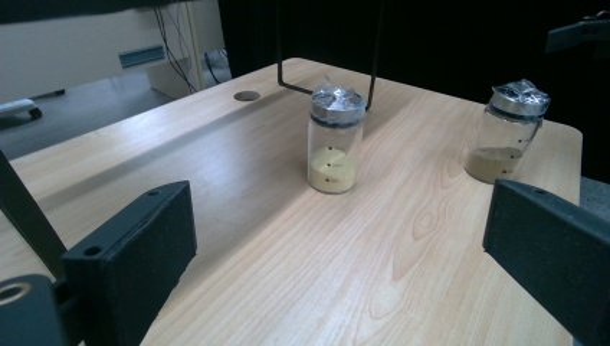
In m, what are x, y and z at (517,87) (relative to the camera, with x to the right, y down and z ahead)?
(0.263, -0.107, 0.384)

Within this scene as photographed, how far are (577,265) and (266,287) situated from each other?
0.831 ft

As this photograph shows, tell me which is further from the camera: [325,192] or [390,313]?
[325,192]

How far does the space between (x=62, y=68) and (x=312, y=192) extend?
147.1cm

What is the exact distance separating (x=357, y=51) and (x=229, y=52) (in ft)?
2.536

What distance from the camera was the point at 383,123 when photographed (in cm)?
56.1

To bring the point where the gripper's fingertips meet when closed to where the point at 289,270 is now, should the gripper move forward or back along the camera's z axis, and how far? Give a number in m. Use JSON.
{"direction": "forward", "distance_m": 0.190}

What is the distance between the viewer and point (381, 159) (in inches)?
18.40

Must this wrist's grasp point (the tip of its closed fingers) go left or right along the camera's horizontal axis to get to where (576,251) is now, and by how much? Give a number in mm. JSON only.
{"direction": "right", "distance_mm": 50}

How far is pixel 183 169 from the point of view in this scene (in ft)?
1.438

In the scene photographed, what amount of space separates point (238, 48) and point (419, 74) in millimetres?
960

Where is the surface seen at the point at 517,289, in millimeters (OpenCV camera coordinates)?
(198, 108, 290)

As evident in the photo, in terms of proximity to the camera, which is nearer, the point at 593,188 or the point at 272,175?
the point at 272,175

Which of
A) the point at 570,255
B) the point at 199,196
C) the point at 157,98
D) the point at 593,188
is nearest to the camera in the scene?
the point at 570,255

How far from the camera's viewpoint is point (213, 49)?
1741 mm

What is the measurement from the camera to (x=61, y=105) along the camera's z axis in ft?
6.715

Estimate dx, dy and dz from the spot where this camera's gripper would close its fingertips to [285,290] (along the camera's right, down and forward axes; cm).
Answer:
(-2.7, 9.9, 17.2)

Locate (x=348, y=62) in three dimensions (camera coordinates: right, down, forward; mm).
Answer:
(178, -450, 1267)

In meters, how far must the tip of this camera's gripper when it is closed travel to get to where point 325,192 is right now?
0.285

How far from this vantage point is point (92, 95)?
7.132 ft

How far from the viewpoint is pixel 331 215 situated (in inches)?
14.46

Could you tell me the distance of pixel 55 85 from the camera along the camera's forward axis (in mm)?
1337

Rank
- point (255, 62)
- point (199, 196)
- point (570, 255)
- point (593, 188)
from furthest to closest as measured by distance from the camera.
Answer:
1. point (255, 62)
2. point (593, 188)
3. point (199, 196)
4. point (570, 255)

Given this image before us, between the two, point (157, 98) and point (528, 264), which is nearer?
point (528, 264)

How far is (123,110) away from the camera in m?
2.017

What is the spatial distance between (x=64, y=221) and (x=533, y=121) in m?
0.558
